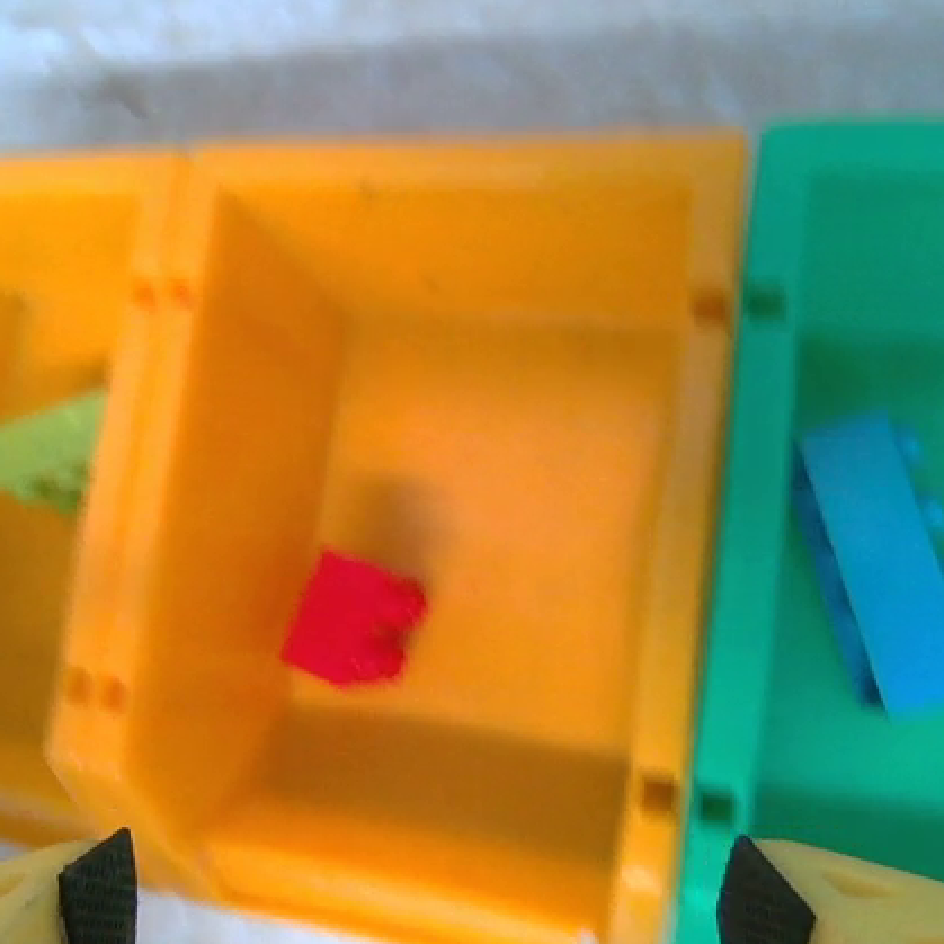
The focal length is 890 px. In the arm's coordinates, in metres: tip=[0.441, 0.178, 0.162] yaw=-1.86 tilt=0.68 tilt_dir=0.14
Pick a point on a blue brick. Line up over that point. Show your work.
Blue brick: pixel (893, 566)
Where the gripper would land: (596, 768)
Offset right in the picture ≈ 0.068 m
Offset up in the picture ≈ 0.045 m
Picture right, in the arm's axes = (cos(yaw), sin(yaw)) = (cos(-1.86), sin(-1.86)) = (-0.285, -0.958)
Picture up, in the arm's axes = (-sin(yaw), cos(yaw)) = (0.958, -0.285)
Move = offset right * picture right + offset up * picture up = 0.068 * (-0.285, -0.958) + 0.045 * (0.958, -0.285) = (0.024, -0.078) m
Goal = tip + move = (0.441, 0.178) + (0.024, -0.078) = (0.465, 0.100) m
Distance to move = sqrt(0.024^2 + (-0.078)^2) = 0.082 m
Lined up already (within 0.02 m)? 0.082 >= 0.02, so no
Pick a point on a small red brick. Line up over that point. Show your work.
Small red brick: pixel (354, 618)
Where the gripper would land: (596, 768)
Offset right in the picture ≈ -0.054 m
Offset up in the picture ≈ 0.037 m
Picture right, in the arm's axes = (cos(yaw), sin(yaw)) = (cos(-1.86), sin(-1.86)) = (-0.285, -0.958)
Picture up, in the arm's axes = (-sin(yaw), cos(yaw)) = (0.958, -0.285)
Move = offset right * picture right + offset up * picture up = -0.054 * (-0.285, -0.958) + 0.037 * (0.958, -0.285) = (0.051, 0.041) m
Goal = tip + move = (0.441, 0.178) + (0.051, 0.041) = (0.492, 0.219) m
Distance to move = sqrt(0.051^2 + 0.041^2) = 0.065 m
Lined up already (within 0.02 m)? 0.065 >= 0.02, so no
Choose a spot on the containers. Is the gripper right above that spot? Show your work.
Containers: pixel (690, 451)
Where the gripper would land: (596, 768)
Offset right in the picture ≈ 0.028 m
Offset up in the picture ≈ 0.063 m
Picture right, in the arm's axes = (cos(yaw), sin(yaw)) = (cos(-1.86), sin(-1.86)) = (-0.285, -0.958)
Picture up, in the arm's axes = (-sin(yaw), cos(yaw)) = (0.958, -0.285)
Move = offset right * picture right + offset up * picture up = 0.028 * (-0.285, -0.958) + 0.063 * (0.958, -0.285) = (0.052, -0.045) m
Goal = tip + move = (0.441, 0.178) + (0.052, -0.045) = (0.493, 0.133) m
Distance to move = sqrt(0.052^2 + (-0.045)^2) = 0.069 m
Lined up (within 0.02 m)? 0.069 >= 0.02, so no
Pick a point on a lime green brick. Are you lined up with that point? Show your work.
Lime green brick: pixel (48, 449)
Where the gripper would land: (596, 768)
Offset right in the picture ≈ -0.148 m
Offset up in the picture ≈ 0.088 m
Picture right, in the arm's axes = (cos(yaw), sin(yaw)) = (cos(-1.86), sin(-1.86)) = (-0.285, -0.958)
Picture up, in the arm's axes = (-sin(yaw), cos(yaw)) = (0.958, -0.285)
Move = offset right * picture right + offset up * picture up = -0.148 * (-0.285, -0.958) + 0.088 * (0.958, -0.285) = (0.126, 0.117) m
Goal = tip + move = (0.441, 0.178) + (0.126, 0.117) = (0.567, 0.295) m
Distance to move = sqrt(0.126^2 + 0.117^2) = 0.172 m
Lined up (within 0.02 m)? 0.172 >= 0.02, so no
